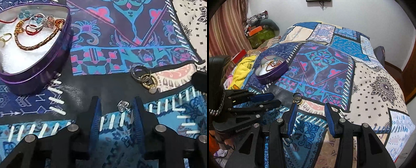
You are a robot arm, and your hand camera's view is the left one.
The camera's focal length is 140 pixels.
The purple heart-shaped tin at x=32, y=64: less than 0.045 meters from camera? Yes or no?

no

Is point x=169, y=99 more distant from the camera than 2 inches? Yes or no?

yes

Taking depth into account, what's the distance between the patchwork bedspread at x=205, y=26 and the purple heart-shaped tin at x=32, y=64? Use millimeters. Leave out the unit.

292

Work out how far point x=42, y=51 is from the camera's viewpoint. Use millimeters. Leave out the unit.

113

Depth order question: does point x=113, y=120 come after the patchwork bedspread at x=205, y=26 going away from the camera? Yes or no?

no

